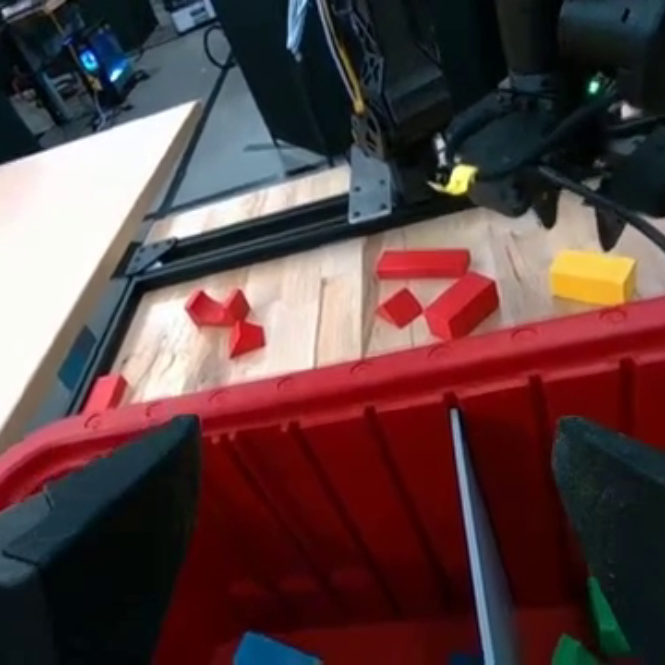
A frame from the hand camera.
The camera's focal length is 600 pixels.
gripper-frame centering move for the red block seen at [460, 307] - right 10.5 cm and down 9.6 cm
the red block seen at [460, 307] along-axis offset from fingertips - 39.7 cm
